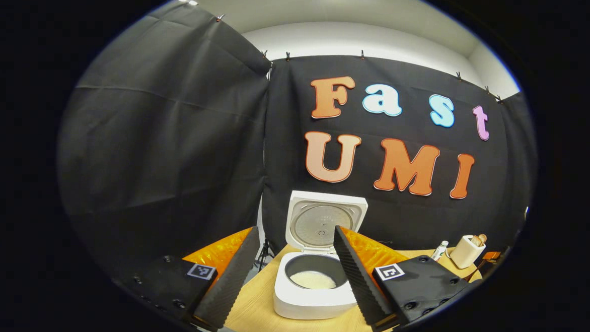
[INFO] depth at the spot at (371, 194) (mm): 772
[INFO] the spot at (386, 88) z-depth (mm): 697
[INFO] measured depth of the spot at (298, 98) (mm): 890
